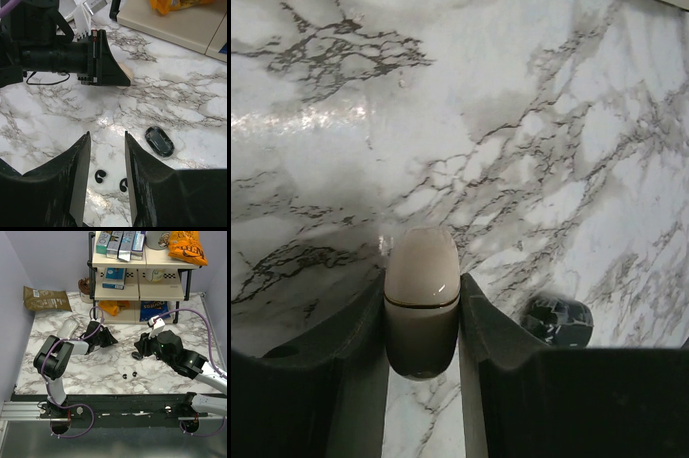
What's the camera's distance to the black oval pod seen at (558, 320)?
9.0 in
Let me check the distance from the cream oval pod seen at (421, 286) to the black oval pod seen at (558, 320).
5.9 in
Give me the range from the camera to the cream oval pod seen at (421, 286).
4.1 in
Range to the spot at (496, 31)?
7.5 in
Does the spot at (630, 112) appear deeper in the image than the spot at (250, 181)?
Yes
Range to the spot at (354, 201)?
5.7 in
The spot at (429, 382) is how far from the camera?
7.4 in
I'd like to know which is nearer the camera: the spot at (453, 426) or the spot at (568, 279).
The spot at (453, 426)
